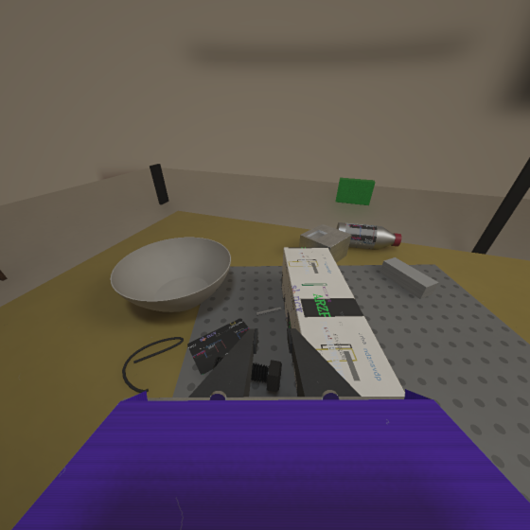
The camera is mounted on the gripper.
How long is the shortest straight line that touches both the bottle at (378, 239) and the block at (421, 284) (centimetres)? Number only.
5.8
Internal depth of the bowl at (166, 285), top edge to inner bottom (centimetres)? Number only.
6.3
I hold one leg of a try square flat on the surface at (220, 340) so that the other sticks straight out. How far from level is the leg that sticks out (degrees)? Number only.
90
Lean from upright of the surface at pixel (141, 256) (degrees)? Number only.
24
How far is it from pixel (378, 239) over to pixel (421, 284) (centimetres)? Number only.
14.9
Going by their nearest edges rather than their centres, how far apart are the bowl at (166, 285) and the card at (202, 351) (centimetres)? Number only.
4.6
